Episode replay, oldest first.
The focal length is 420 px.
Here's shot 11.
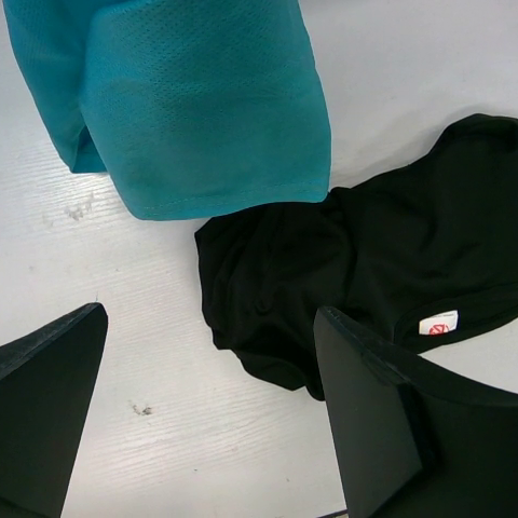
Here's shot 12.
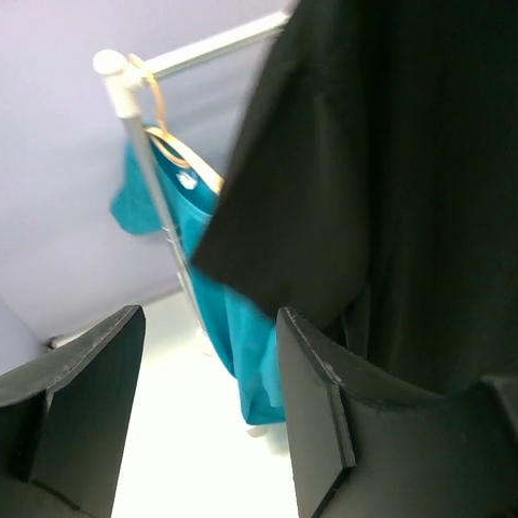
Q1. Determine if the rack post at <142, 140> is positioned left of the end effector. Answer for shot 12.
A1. Yes

